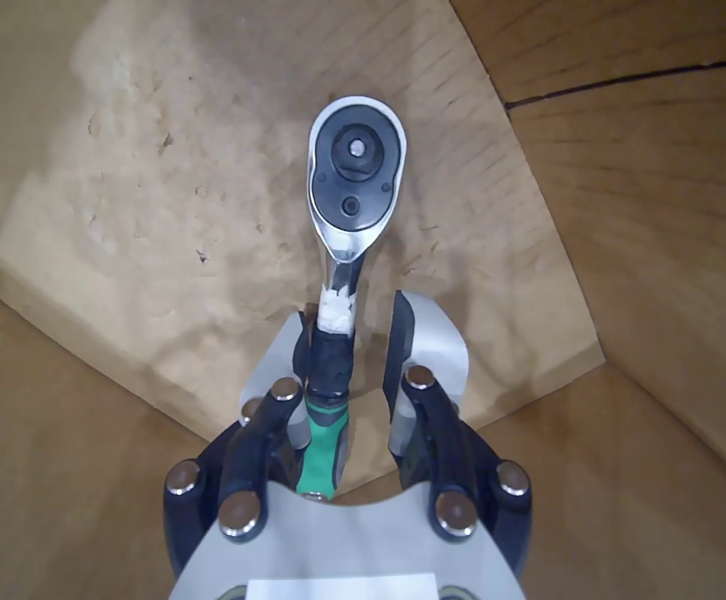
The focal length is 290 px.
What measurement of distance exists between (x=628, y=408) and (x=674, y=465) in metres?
0.030

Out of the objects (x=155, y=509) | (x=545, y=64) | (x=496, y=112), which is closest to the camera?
(x=545, y=64)

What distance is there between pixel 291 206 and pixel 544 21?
91 millimetres

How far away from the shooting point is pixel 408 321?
0.102m

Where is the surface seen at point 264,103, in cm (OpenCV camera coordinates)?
(-3.3, -6.5, 9.5)

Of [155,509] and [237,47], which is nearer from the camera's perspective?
[237,47]

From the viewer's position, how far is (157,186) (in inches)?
4.18

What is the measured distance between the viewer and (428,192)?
0.111 m

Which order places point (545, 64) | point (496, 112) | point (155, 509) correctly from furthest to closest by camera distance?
point (155, 509)
point (496, 112)
point (545, 64)

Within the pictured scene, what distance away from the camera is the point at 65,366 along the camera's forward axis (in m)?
0.133

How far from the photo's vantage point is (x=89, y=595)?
0.307 ft

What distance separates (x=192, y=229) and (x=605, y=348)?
206 mm

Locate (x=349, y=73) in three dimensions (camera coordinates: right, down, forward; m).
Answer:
(-0.004, -0.073, 0.092)

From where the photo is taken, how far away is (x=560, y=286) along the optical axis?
133 millimetres

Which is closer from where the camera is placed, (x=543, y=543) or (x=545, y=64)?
(x=545, y=64)

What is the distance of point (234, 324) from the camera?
13.6cm

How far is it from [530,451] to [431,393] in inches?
4.37

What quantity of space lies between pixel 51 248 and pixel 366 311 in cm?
13.6

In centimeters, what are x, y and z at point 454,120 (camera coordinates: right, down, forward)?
(3.2, -6.2, 10.0)

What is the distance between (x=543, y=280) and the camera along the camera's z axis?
0.431ft

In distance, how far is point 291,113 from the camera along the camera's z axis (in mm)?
97

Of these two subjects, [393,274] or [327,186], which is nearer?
[327,186]
